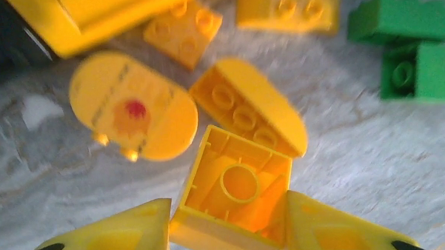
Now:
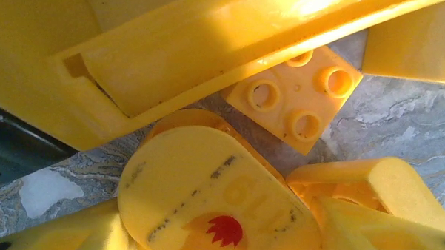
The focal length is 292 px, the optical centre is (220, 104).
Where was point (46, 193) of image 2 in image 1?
[38, 111]
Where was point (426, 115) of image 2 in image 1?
[283, 53]
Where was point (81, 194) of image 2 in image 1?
[61, 112]
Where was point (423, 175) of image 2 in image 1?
[288, 93]
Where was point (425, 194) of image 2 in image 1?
[261, 81]
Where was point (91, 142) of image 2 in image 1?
[63, 46]
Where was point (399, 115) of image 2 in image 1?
[265, 54]
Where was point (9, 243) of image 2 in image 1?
on the gripper
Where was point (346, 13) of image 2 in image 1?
out of view
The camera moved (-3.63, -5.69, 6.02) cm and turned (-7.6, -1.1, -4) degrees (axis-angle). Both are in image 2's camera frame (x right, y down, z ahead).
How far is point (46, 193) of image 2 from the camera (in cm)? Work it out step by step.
Same point in image 1: (38, 111)
Lens distortion: small
Corrected for the turn = (38, 111) rotated by (7.6, 1.1, 4) degrees = (46, 60)
Disparity in y = 60 - 193 = -133 px
Pixels from centre = 60 - 104 = -44 px
Depth = (focal length * move down - pixels from centre * move ahead) / disparity = (292 * (-5.69) - (-44) * 6.02) / (-133) = (-1661.48 - (-264.88)) / (-133) = -1396.6 / (-133) = 10.5 cm
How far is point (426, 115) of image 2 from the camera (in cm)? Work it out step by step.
Same point in image 1: (283, 53)
Lens distortion: small
Corrected for the turn = (283, 53) rotated by (7.6, 1.1, 4) degrees = (296, 17)
Disparity in x = 296 - 426 = -130 px
Pixels from centre = 296 - 220 = 76 px
Depth = (focal length * move right - pixels from centre * move ahead) / disparity = (292 * (-3.63) - 76 * 6.02) / (-130) = (-1059.96 - 457.52) / (-130) = -1517.48 / (-130) = 11.7 cm
